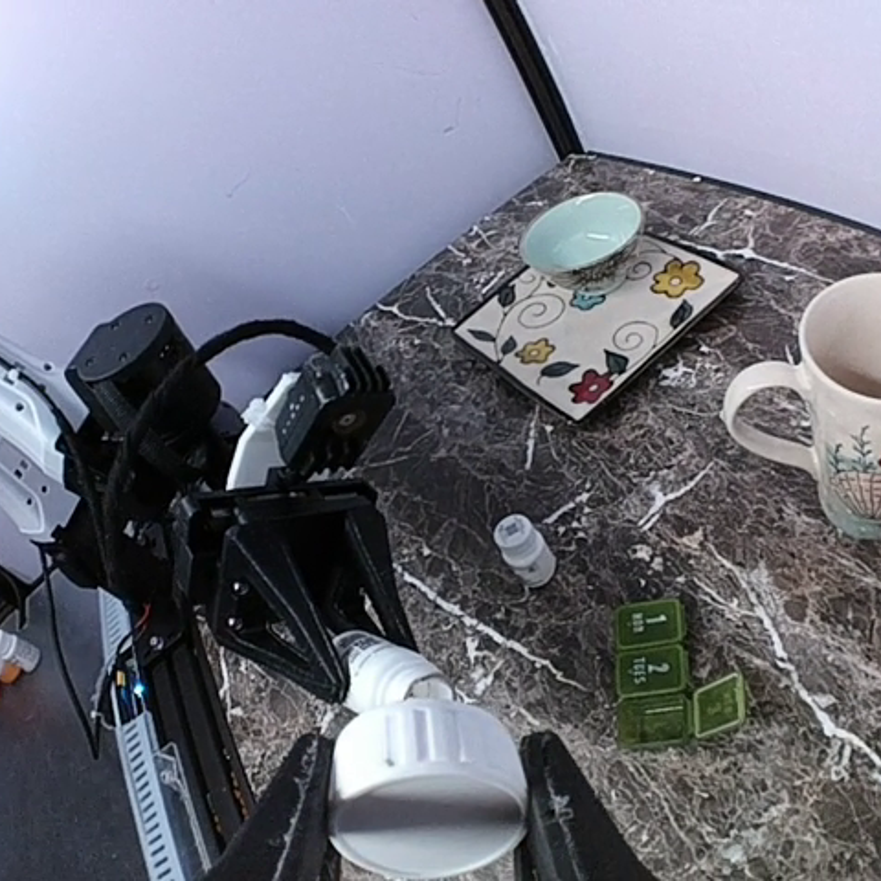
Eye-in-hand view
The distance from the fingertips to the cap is 0.9 inches.
